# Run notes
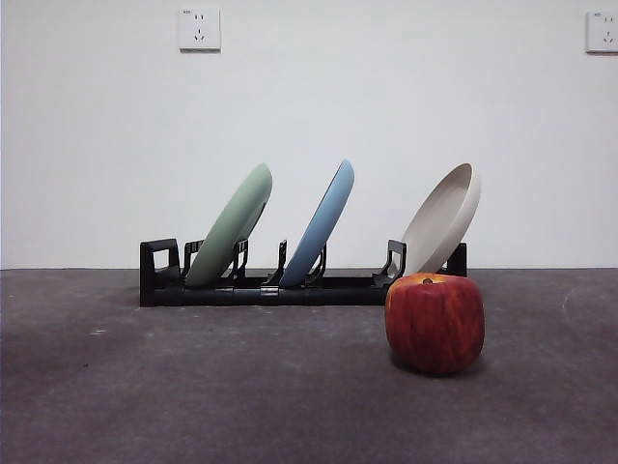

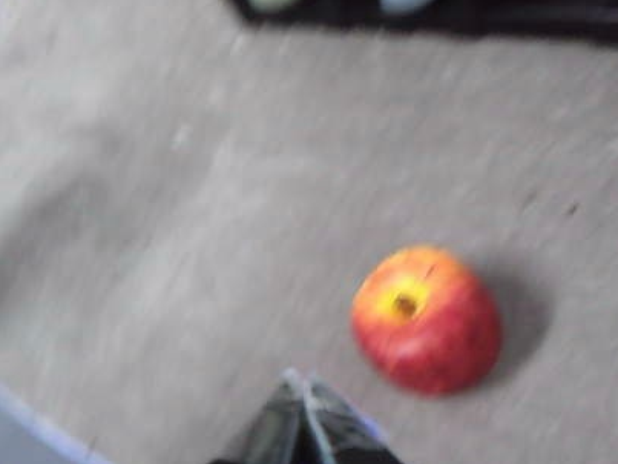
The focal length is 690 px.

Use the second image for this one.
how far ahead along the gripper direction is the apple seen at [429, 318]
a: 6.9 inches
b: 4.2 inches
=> a: 6.9 inches
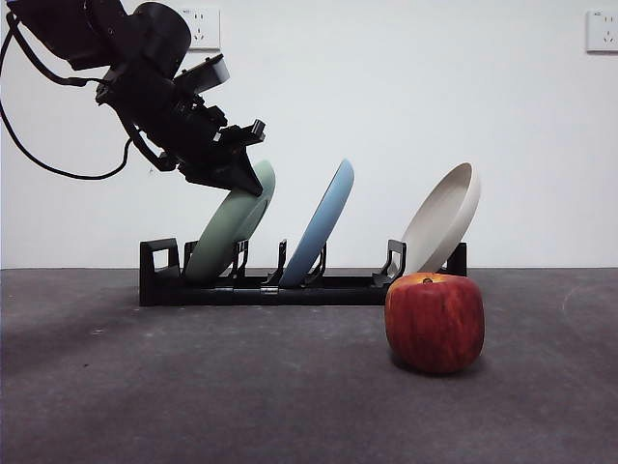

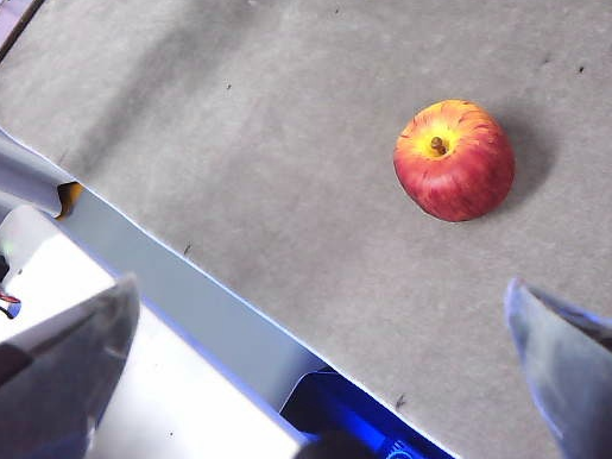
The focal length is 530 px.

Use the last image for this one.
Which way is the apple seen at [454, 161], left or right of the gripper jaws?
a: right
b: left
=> a: right
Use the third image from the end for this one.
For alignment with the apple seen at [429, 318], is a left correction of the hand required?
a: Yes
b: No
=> b: No
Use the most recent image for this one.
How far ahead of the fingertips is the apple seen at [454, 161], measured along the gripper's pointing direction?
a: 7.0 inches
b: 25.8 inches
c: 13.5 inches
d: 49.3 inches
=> a: 7.0 inches
